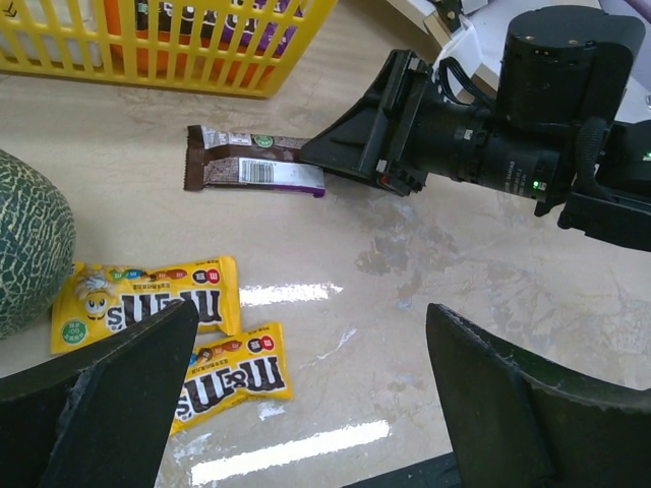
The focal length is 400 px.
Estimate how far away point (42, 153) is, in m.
0.31
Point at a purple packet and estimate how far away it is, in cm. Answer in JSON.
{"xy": [209, 22], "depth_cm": 28.4}
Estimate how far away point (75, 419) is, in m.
0.08
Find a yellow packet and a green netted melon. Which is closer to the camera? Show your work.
Yellow packet: at (240, 368), depth ≈ 29.0 cm
Green netted melon: at (37, 226), depth ≈ 20.6 cm
Compare the depths: 20.6 < 29.0
Closer to the camera: green netted melon
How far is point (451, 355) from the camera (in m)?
0.12
